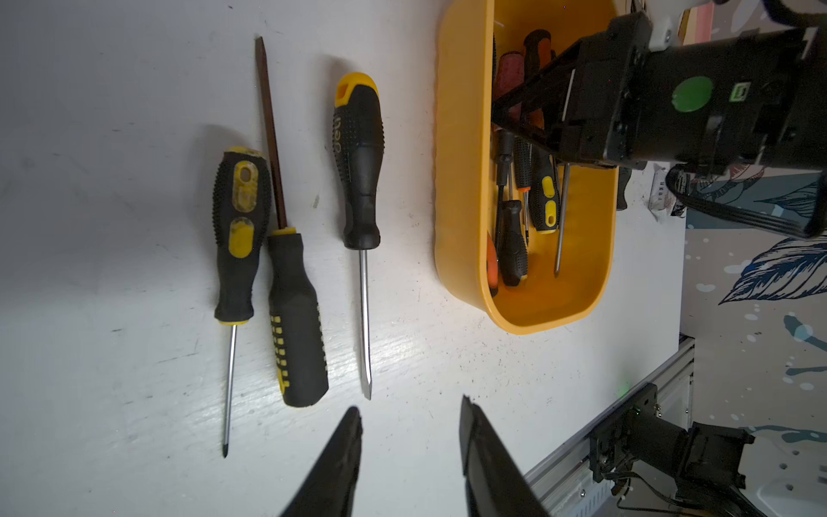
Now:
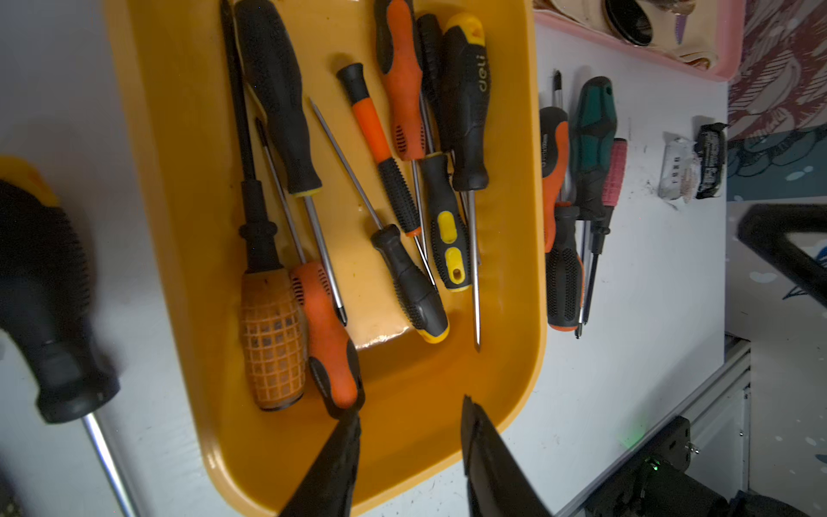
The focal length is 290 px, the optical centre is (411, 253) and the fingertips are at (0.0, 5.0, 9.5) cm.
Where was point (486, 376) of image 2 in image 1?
[564, 290]
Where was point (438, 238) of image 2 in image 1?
[541, 193]
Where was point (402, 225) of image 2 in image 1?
[519, 184]
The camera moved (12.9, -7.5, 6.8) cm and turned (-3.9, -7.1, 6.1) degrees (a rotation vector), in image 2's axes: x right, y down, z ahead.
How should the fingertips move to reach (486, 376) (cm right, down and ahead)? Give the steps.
In image 1: (564, 290)
Lens distortion: small
With the camera's turn undone = (564, 290) rotated by (3.9, 7.1, -6.1) degrees = (615, 253)
Shift in x = 615 - 486 = 129 px
Pixels from centre = 615 - 411 = 204 px
Depth = (focal length * move right - pixels from centre * move ahead) / shift = (290 * 12.9 - 204 * 6.8) / 129 = (3741 - 1387.2) / 129 = 2353.8 / 129 = 18.2 cm
Right of the camera ~ 4.7 cm
Down from the camera ~ 7.3 cm
Offset = (right, down, depth) - fingertips = (4.7, 7.3, 18.2) - (0.0, 5.0, 9.5) = (4.7, 2.3, 8.7) cm
Between the fingers? no
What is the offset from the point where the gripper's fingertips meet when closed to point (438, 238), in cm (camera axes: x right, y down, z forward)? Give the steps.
In image 1: (541, 193)
Lens distortion: small
With the camera's turn undone = (541, 193) rotated by (3.9, 7.1, -6.1) degrees = (581, 151)
Shift in x = 581 - 438 = 143 px
Pixels from centre = 581 - 411 = 170 px
Depth = (focal length * move right - pixels from centre * move ahead) / shift = (290 * 12.9 - 170 * 6.8) / 143 = (3741 - 1156) / 143 = 2585 / 143 = 18.1 cm
Right of the camera = (x - centre x) * depth / focal length = (438 - 411) * 18.1 / 290 = 1.7 cm
Down from the camera = (y - centre y) * depth / focal length = (238 - 253) * 18.1 / 290 = -0.9 cm
Offset = (right, down, depth) - fingertips = (1.7, -0.9, 18.1) - (0.0, 5.0, 9.5) = (1.7, -5.9, 8.6) cm
Between the fingers? no
